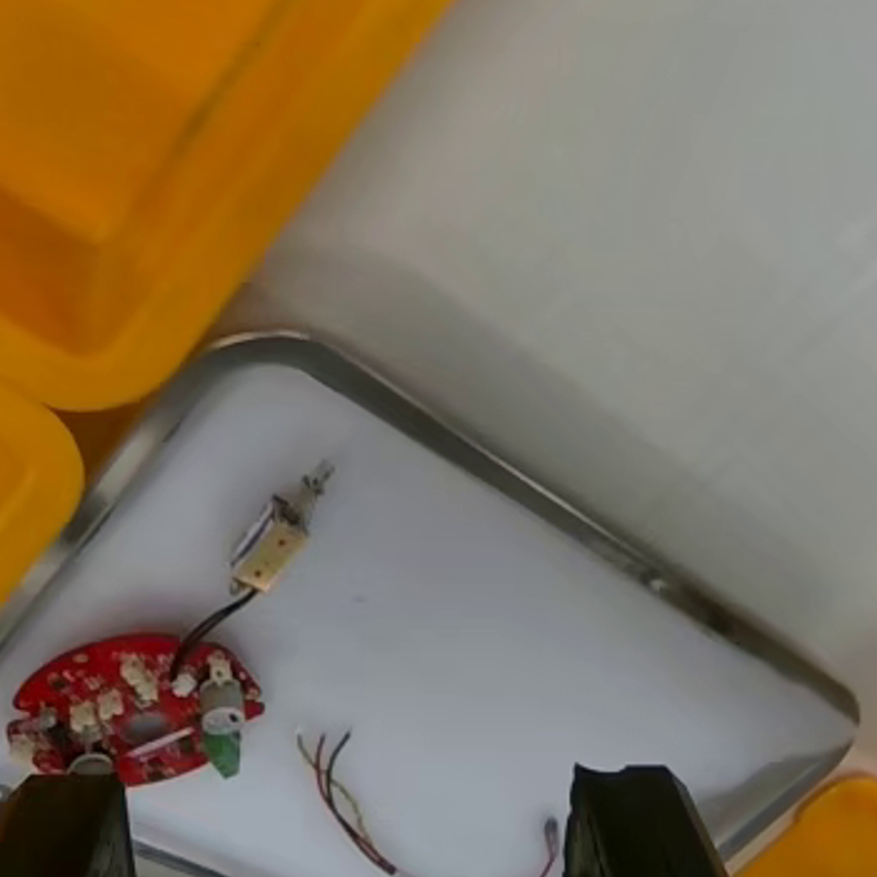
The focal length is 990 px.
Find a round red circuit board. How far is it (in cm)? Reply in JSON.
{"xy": [123, 698], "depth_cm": 36.3}
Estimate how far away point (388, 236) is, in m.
0.32
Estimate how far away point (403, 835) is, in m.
0.44
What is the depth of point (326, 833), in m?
0.43
